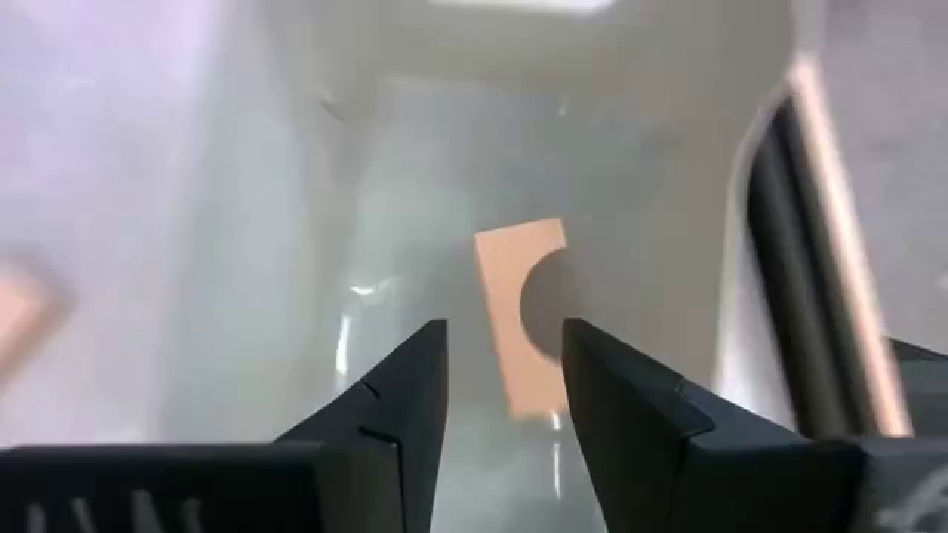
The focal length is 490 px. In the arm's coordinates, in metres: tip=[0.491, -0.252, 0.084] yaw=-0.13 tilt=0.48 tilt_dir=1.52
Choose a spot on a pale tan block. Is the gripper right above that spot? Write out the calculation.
Pale tan block: at (507, 314)
Going straight down, the gripper lands at: (507, 337)
Offset right in the picture: about 0.000 m
Offset up in the picture: about 0.008 m
Picture right, in the arm's axes = (cos(yaw), sin(yaw)) = (cos(-0.13), sin(-0.13)) = (0.992, -0.130)
Picture up, in the arm's axes = (-sin(yaw), cos(yaw)) = (0.130, 0.992)
Move = offset right * picture right + offset up * picture up = 0.000 * (0.992, -0.130) + 0.008 * (0.130, 0.992) = (0.001, 0.008) m
New position = tip + move = (0.491, -0.252) + (0.001, 0.008) = (0.492, -0.244) m
Distance to move = sqrt(0.001^2 + 0.008^2) = 0.008 m
Lined up (within 0.02 m)? 0.008 < 0.02, so yes
